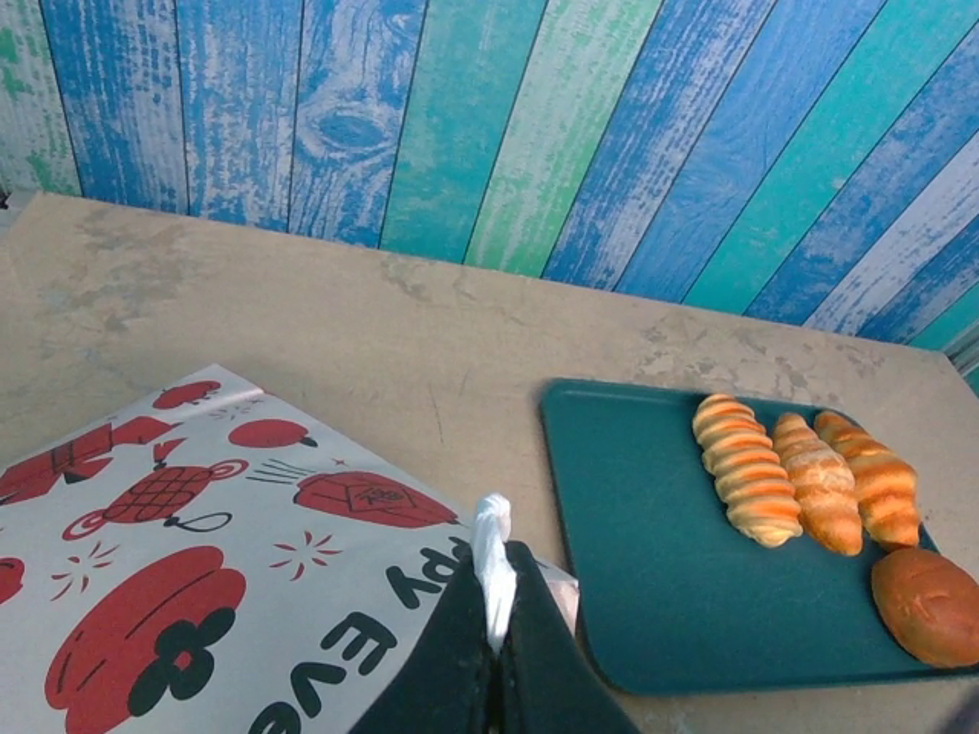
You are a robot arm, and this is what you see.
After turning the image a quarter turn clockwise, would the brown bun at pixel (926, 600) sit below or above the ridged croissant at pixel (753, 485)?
Below

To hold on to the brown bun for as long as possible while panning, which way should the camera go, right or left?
Right

